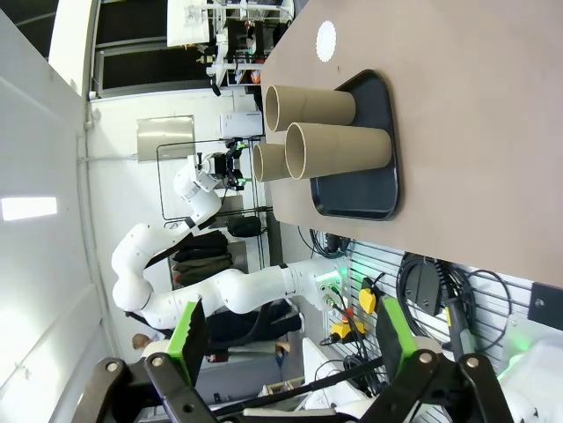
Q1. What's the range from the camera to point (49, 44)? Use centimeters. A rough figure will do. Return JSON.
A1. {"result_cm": 303}

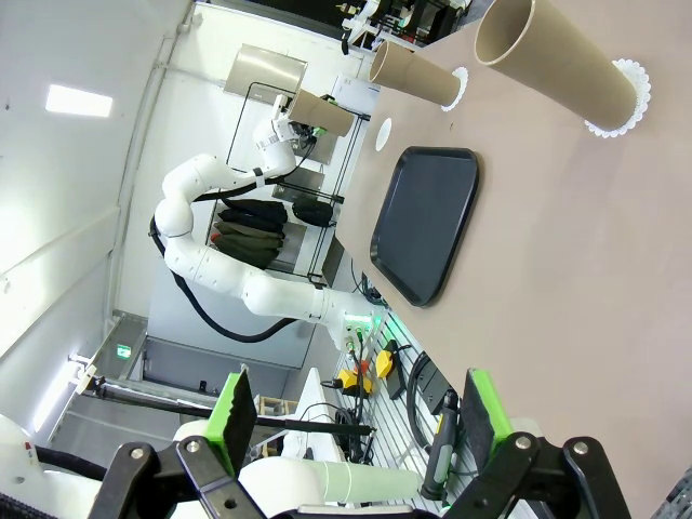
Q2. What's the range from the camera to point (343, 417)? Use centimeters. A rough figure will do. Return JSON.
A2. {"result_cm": 107}

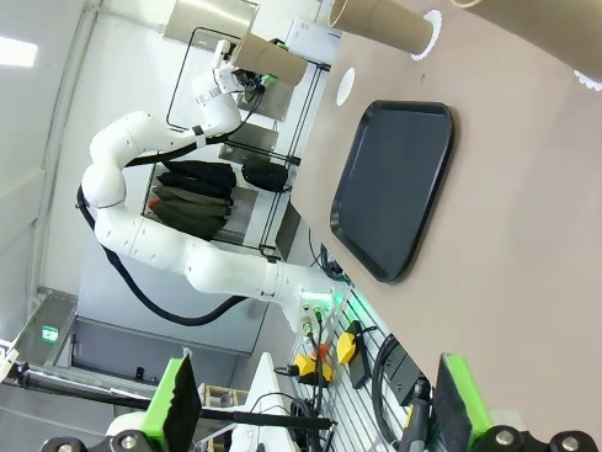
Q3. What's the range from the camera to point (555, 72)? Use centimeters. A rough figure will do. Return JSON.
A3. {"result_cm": 39}

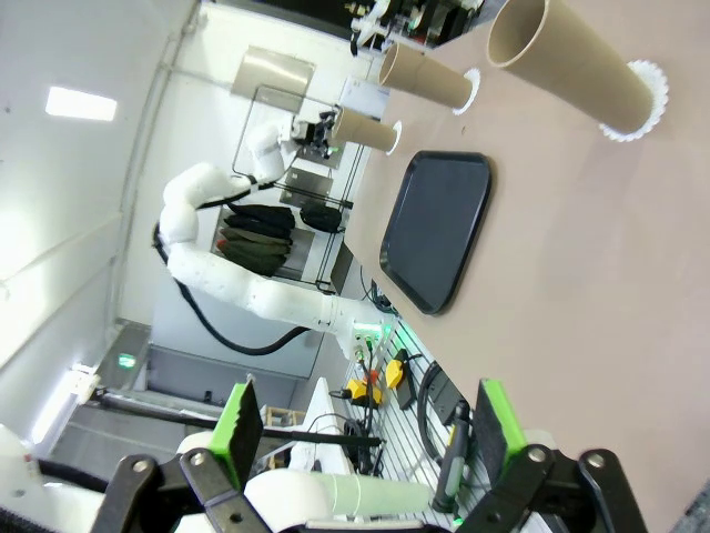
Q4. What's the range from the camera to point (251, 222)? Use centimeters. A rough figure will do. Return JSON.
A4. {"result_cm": 391}

